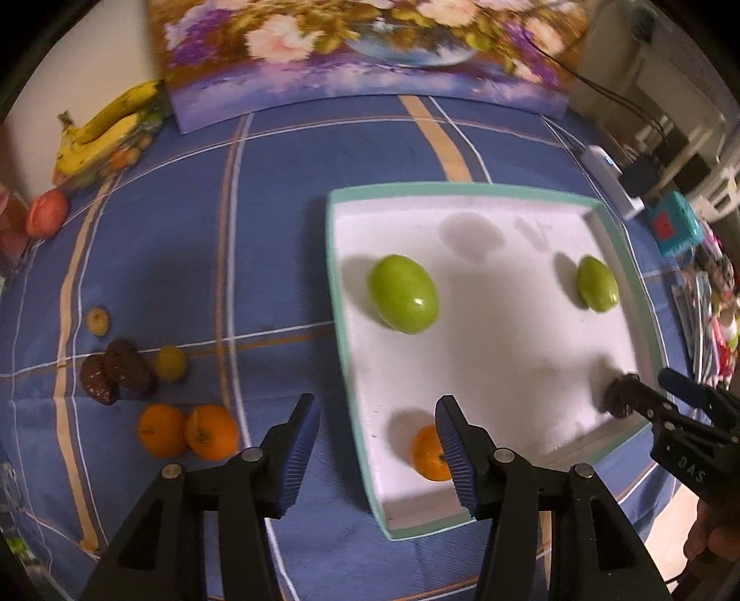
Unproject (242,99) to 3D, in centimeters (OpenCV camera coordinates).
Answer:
(-16.5, -28.3, 24.1)

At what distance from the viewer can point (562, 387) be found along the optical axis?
0.187m

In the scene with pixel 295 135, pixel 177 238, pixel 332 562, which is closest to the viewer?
pixel 332 562

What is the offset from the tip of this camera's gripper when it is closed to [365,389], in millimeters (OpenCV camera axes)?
(-5, 6, 48)

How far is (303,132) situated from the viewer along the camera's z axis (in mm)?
245

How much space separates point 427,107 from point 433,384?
0.331 metres

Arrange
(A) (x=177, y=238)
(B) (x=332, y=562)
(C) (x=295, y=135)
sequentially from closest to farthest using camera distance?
(B) (x=332, y=562) < (A) (x=177, y=238) < (C) (x=295, y=135)

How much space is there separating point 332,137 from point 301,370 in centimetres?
23.0

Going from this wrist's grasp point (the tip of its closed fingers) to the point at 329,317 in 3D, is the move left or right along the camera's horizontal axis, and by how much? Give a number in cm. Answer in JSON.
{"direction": "left", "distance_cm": 3.0}

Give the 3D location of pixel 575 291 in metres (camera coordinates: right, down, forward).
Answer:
(0.186, -0.032, 0.213)

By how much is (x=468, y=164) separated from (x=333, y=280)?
0.192 metres

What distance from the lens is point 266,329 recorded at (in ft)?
0.615

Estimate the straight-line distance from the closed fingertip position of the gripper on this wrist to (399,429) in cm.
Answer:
5.5

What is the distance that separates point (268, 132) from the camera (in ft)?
0.803

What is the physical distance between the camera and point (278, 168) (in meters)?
0.226

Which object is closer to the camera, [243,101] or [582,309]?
[582,309]

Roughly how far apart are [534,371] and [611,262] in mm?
176

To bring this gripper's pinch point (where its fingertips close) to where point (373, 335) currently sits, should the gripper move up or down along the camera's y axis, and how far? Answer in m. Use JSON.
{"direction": "up", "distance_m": 0.028}

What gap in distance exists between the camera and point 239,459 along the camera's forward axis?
0.238 feet

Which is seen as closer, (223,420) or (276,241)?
(223,420)

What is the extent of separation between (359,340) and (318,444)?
0.073 m

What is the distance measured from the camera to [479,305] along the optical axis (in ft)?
0.657

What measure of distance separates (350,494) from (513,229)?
25.2 centimetres

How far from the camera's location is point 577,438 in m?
0.176

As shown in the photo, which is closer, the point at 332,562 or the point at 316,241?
the point at 332,562

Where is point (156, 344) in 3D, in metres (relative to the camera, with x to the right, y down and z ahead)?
(-0.173, 0.015, 0.176)

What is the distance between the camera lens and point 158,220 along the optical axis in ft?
0.675
